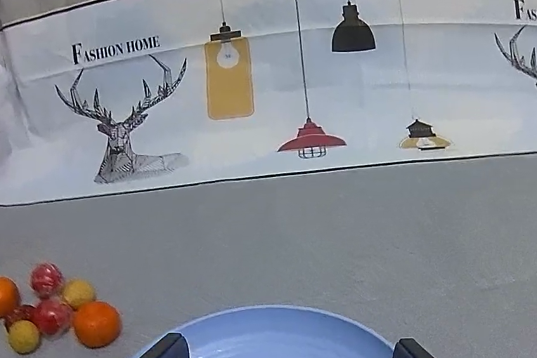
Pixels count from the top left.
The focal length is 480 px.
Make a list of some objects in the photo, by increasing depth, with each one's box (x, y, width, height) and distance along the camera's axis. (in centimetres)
yellow round fruit: [7, 320, 34, 35], 32.8 cm
orange fruit: [73, 301, 49, 47], 33.3 cm
red round fruit: [32, 298, 41, 38], 34.2 cm
red round fruit: [3, 305, 32, 24], 35.1 cm
yellow round fruit: [62, 278, 34, 32], 36.7 cm
red round fruit: [30, 262, 34, 36], 37.7 cm

